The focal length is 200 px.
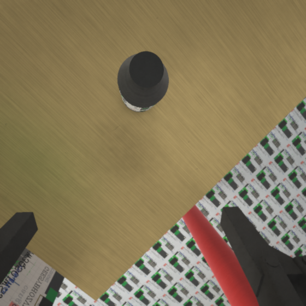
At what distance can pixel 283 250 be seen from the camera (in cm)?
132.6

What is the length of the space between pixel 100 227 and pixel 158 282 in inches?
45.66

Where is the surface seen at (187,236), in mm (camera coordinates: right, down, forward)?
(215, 516, 1233)

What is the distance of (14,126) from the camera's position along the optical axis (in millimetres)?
296

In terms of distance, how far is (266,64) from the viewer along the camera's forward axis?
1.067ft

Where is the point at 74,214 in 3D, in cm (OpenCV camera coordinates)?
(-12.9, 10.0, 32.4)

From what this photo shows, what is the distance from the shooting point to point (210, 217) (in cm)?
123.2

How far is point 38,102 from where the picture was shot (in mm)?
295

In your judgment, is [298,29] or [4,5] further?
[298,29]

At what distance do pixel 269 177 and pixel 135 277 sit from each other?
103.1cm

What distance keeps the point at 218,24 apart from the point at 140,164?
24.8 cm

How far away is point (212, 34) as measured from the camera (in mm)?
309

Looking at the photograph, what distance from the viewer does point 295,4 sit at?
31.7cm

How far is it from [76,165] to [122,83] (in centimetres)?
17.0

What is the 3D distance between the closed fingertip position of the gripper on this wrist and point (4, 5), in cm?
34.4

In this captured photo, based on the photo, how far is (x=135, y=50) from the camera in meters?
0.300

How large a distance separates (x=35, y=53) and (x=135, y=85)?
0.204 m

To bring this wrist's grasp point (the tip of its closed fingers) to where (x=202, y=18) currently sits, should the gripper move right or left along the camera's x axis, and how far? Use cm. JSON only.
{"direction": "right", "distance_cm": 8.9}

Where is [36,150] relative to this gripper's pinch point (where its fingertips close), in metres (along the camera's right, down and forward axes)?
(-0.164, -0.041, 0.189)

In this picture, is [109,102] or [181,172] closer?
[109,102]

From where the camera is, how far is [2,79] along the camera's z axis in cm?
28.5

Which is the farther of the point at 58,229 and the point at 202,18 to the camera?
the point at 58,229

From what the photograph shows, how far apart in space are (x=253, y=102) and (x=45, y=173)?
35.5 cm

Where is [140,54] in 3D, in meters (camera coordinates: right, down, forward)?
(-0.010, -0.083, 0.169)

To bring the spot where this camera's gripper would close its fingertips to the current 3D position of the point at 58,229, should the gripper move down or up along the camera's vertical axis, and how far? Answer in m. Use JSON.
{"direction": "down", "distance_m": 0.088}
